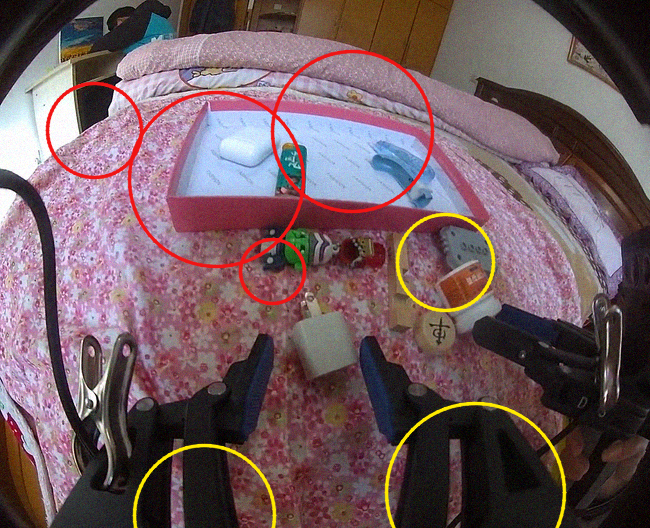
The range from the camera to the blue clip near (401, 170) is 9 in.
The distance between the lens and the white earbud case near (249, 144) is 7 in.
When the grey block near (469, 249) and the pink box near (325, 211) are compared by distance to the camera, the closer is the pink box.
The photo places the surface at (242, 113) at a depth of 9 in.
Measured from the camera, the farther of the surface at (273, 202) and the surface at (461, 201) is the surface at (461, 201).
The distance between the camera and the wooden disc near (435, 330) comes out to 6 in.
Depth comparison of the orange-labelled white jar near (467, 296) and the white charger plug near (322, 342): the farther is the orange-labelled white jar.
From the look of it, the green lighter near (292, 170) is 7 in from the camera.
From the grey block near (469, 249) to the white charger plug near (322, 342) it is 6 in.
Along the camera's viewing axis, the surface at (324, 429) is 4 in out.
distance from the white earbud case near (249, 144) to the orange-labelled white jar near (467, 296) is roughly 8 in
